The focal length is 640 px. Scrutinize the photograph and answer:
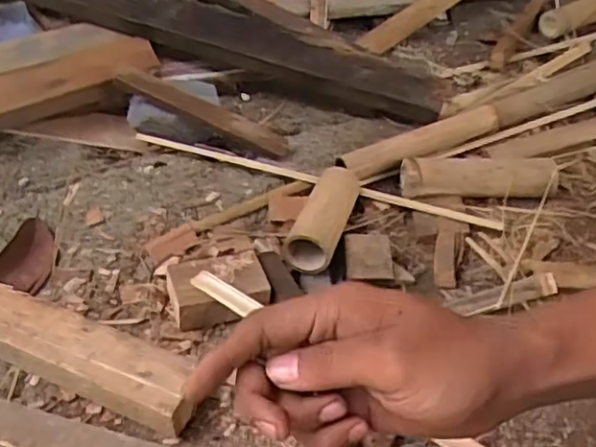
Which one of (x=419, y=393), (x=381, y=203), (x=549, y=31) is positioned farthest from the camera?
(x=549, y=31)

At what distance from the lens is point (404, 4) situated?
1.127 metres

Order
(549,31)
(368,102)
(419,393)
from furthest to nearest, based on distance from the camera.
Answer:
(549,31) → (368,102) → (419,393)

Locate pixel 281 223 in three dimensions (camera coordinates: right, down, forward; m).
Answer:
(-0.020, -0.001, 0.767)

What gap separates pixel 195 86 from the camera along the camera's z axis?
0.869 meters

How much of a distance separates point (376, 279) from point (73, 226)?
14.31 inches

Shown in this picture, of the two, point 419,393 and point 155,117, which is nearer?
point 419,393

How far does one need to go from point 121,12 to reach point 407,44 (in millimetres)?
487

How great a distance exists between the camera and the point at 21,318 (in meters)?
0.610

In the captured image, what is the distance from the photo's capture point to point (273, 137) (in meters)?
0.834

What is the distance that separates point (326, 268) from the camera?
705mm

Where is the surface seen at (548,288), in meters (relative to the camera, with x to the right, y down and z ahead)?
(0.276, 0.071, 0.712)

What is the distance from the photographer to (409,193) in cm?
79.1

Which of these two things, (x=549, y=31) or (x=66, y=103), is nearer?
(x=66, y=103)

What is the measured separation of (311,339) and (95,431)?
303 mm

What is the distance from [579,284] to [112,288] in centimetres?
52.0

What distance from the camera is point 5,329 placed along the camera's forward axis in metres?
0.602

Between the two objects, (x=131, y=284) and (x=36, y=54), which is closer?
(x=131, y=284)

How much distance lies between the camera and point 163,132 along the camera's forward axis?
85.8cm

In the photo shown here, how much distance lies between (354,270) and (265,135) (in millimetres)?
233

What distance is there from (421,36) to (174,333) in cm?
72.0

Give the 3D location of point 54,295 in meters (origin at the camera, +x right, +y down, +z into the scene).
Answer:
(-0.265, 0.079, 0.692)

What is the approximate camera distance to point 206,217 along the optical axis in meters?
0.754
